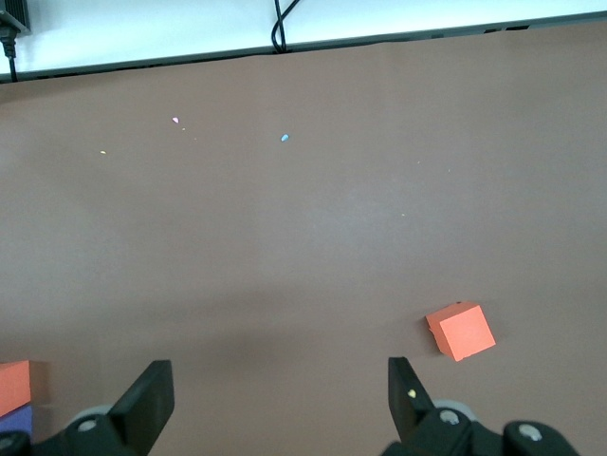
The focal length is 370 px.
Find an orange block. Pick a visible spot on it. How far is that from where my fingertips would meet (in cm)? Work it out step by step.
Where the fingertips would meet: at (281, 363), depth ≈ 16.4 cm
Orange block: at (460, 330), depth ≈ 50.3 cm
Ahead = object depth − fingertip depth = 50.3 − 16.4 = 33.9 cm
Right of the fingertips ≈ 22.4 cm
Down from the fingertips ≈ 7.9 cm
Total distance = √(ahead² + right² + down²) = √(33.9² + 22.4² + 7.9²) = 41.4 cm
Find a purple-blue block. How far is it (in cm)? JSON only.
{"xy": [17, 420], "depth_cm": 52.9}
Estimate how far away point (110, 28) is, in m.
0.594
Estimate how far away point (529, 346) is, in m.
0.561
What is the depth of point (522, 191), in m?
0.576
